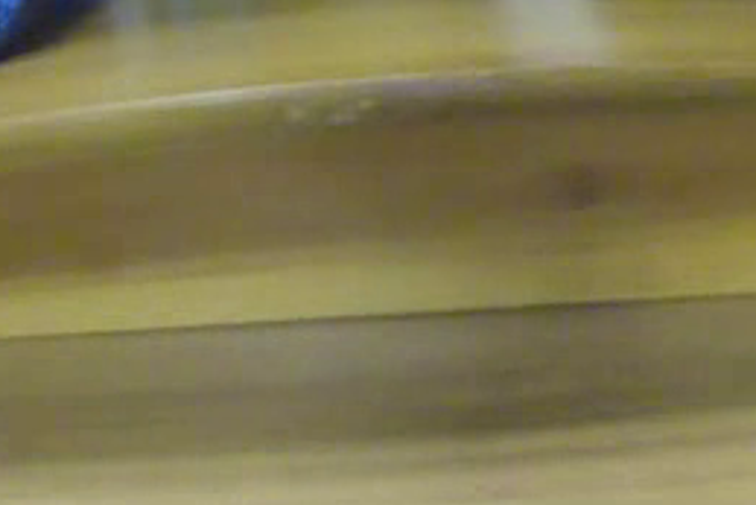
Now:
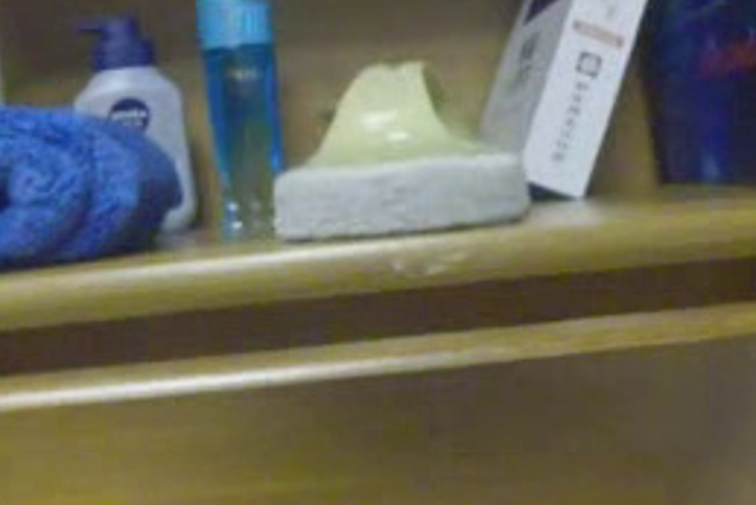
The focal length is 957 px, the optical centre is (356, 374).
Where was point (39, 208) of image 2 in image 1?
out of view
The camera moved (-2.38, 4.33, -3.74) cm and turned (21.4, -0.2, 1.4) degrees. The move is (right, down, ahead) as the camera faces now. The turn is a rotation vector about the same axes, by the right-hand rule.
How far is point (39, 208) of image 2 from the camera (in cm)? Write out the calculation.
Match in image 1: out of view, so can't triangulate
Depth ~ 28.8 cm
